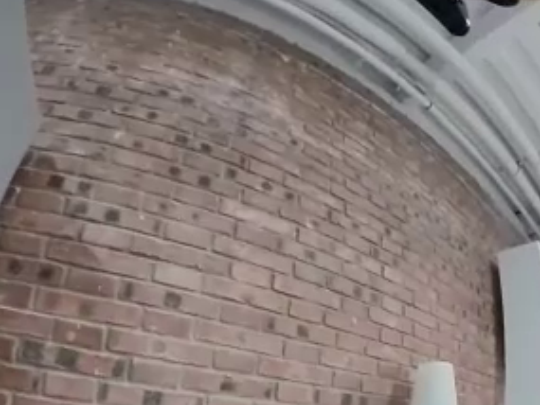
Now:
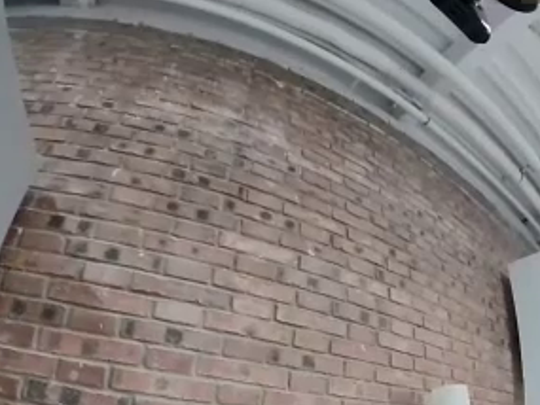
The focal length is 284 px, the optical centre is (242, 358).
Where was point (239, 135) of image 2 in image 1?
[243, 105]
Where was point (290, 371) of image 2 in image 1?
[285, 340]
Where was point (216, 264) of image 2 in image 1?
[216, 230]
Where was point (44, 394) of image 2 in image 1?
[40, 355]
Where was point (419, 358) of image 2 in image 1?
[408, 335]
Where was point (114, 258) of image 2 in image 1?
[114, 220]
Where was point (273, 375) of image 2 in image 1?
[268, 343]
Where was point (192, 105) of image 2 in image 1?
[196, 72]
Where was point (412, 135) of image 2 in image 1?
[413, 118]
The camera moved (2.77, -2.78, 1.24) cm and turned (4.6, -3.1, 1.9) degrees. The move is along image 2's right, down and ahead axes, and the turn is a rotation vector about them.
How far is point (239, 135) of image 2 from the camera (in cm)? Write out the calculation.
Match in image 1: (243, 105)
Lens distortion: too large to triangulate
Depth by eye ≈ 80.8 cm
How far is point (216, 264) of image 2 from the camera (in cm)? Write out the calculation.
Match in image 1: (216, 230)
Lens distortion: too large to triangulate
Depth by eye ≈ 71.0 cm
